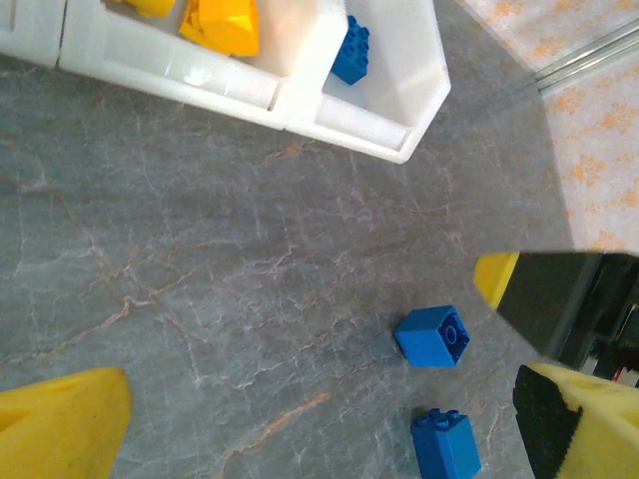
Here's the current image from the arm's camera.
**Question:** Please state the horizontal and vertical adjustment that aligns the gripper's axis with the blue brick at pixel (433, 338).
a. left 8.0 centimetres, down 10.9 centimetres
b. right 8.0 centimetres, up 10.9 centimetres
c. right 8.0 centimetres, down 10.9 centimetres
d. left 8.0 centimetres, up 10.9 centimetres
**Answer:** c

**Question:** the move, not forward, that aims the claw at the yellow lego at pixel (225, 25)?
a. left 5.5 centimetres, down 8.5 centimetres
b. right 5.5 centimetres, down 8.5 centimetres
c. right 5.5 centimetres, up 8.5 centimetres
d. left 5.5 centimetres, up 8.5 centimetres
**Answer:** d

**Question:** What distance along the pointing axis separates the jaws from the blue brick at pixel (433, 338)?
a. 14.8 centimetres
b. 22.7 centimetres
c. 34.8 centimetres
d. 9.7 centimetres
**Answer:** a

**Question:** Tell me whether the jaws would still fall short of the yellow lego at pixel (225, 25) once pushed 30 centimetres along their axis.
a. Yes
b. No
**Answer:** b

